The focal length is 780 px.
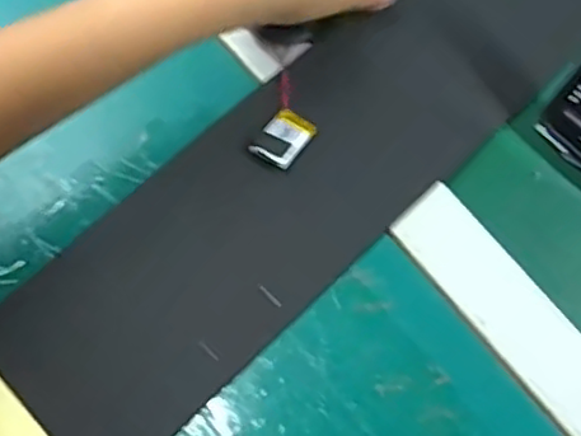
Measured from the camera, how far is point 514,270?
0.400m

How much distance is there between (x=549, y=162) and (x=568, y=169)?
1.1 centimetres

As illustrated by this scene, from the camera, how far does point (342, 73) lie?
423mm

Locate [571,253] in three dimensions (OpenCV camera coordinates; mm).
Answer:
(150, 19, 403)

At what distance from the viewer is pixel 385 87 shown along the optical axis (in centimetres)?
42.1

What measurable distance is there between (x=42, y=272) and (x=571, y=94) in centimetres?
29.0

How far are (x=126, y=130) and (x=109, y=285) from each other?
0.086 metres

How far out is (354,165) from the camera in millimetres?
411

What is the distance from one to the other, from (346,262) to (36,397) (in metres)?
0.164

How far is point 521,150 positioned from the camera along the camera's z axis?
1.384ft

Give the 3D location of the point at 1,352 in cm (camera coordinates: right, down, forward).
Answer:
(-14.0, 6.5, 39.0)

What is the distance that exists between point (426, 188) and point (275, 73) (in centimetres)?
10.9

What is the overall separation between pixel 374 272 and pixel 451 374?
0.064m

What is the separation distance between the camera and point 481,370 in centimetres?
38.1

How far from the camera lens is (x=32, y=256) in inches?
16.16

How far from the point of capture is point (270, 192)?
408 millimetres

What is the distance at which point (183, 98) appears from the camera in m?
0.431

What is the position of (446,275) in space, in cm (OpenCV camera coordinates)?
(8.2, 3.0, 40.0)
